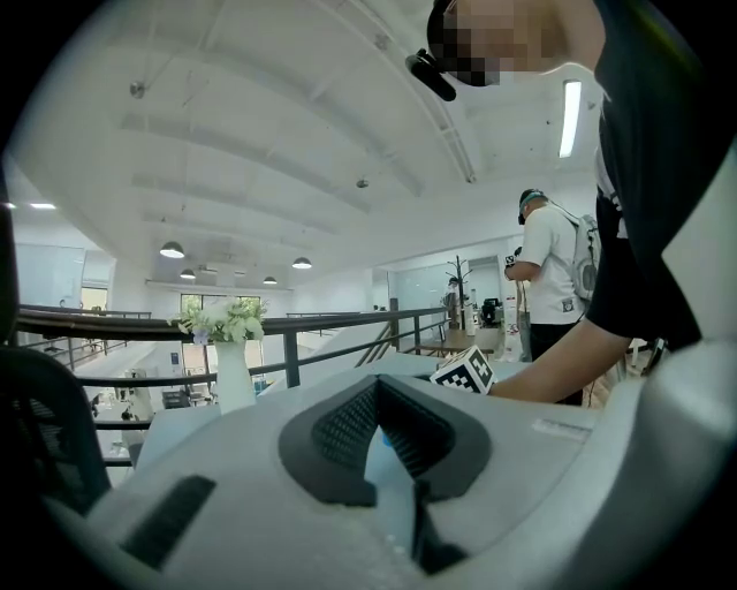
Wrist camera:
The spot at pixel (x=449, y=365) is how far from the camera?
a. 0.10 metres b. 0.24 metres c. 0.07 metres d. 0.16 metres

b

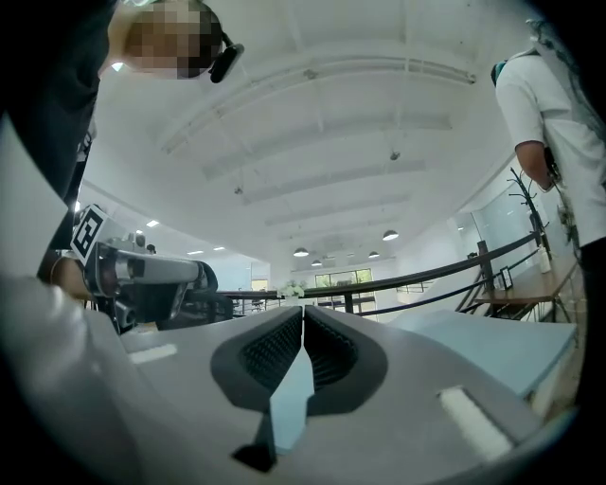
The spot at pixel (x=222, y=303) is how far from the camera?
a. 0.96 metres b. 0.60 metres

b

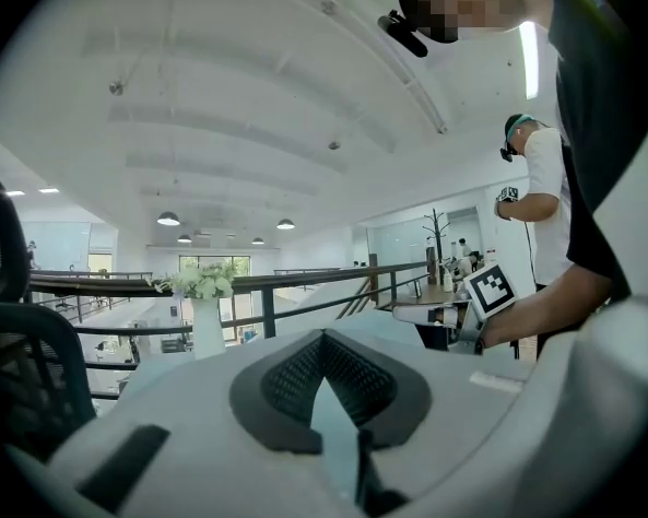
The spot at pixel (x=330, y=200) is how far from the camera?
a. 5.23 metres b. 7.41 metres

a

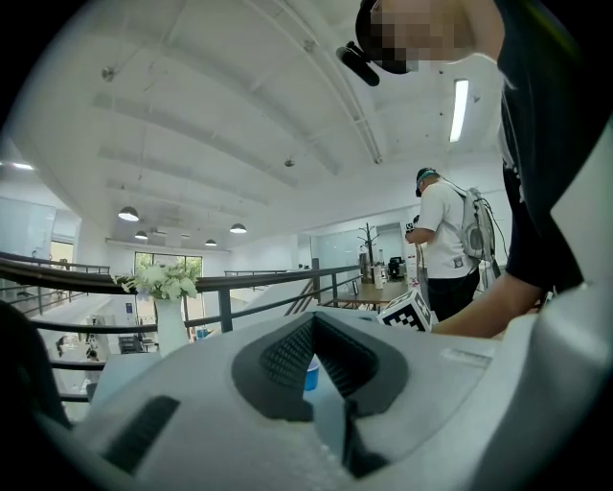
The spot at pixel (x=237, y=229) is how far from the camera?
a. 4.56 metres b. 11.72 metres c. 7.32 metres

a

